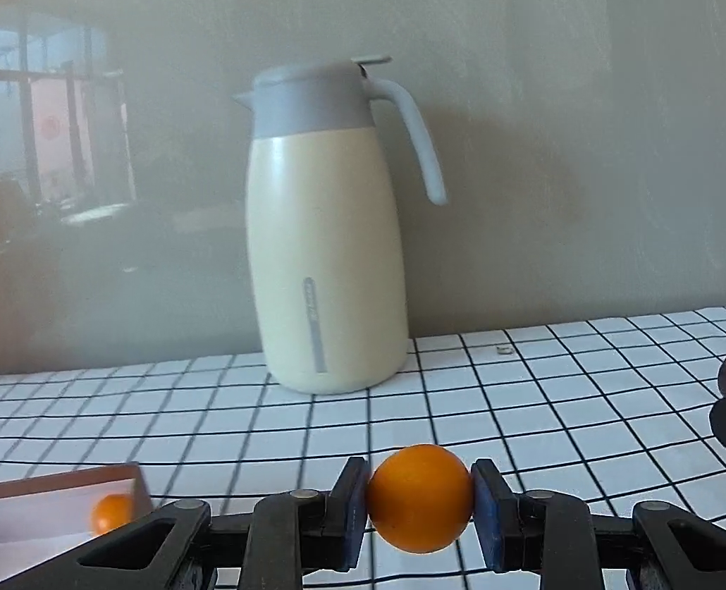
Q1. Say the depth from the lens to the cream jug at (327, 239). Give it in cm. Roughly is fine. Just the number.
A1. 41

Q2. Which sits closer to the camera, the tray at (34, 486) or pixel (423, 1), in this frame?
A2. tray at (34, 486)

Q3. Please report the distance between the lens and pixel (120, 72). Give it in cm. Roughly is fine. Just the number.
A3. 50

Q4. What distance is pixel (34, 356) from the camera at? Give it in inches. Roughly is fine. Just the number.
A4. 23

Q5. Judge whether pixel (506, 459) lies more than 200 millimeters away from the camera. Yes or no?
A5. yes

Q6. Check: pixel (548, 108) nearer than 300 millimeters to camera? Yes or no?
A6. no

